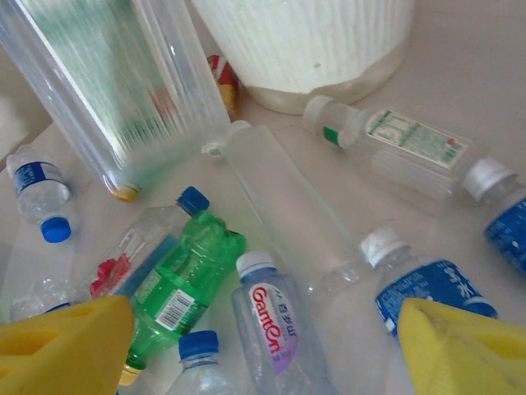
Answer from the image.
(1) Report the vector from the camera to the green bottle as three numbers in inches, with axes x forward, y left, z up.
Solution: 10.5, 2.7, -3.0
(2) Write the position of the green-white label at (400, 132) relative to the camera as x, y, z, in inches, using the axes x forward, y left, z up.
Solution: 10.4, -4.5, 2.1
